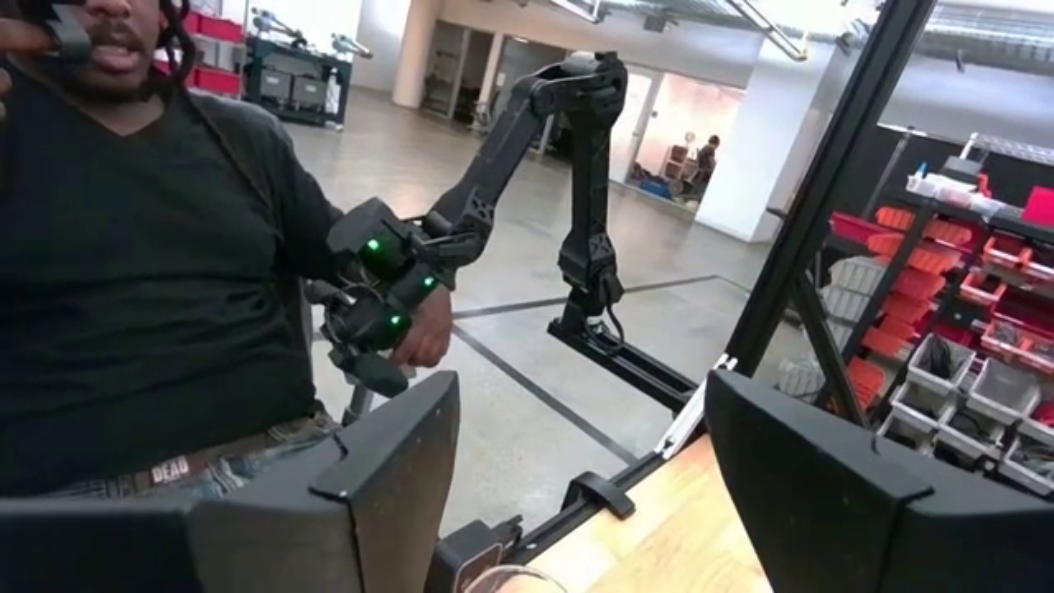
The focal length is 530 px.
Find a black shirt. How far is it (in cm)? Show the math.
Location: (155, 364)
Opposite edges: (169, 106), (169, 457)
Size in the image = 457 - 106 = 351 px
Real size ≈ 39.4 cm
Distance = focal length · real size / size in the image = 530 · 39.4 / 351 = 59.5 cm
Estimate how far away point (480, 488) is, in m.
1.721
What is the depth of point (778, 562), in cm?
8.1
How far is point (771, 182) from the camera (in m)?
5.143
